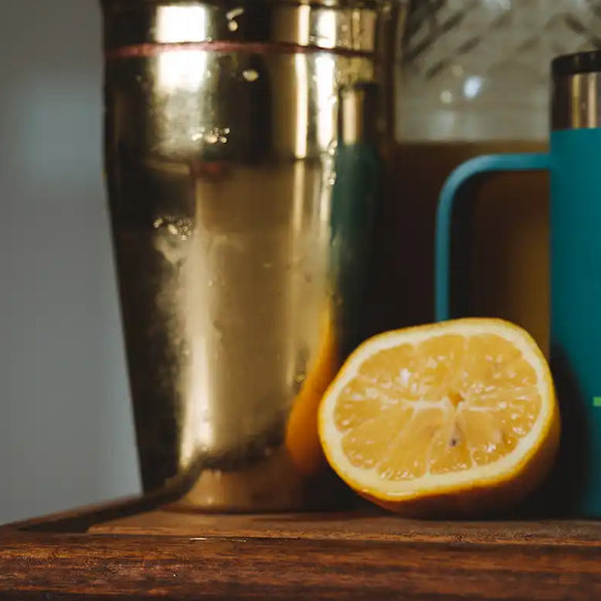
Query: How far away does the gold cocktail shaker sit from the point where this was shot?
Result: 76.0 centimeters.
Query: Could a parallel gripper set to 3 centimeters close around the halved lemon? Reply YES or NO.
Result: NO.
Query: What's the camera depth reading for the halved lemon?
Result: 73.9 centimeters.
Query: How far off is the glass jar with green lid near column 502, row 30 from whoever took this picture?
Result: 84.6 centimeters.
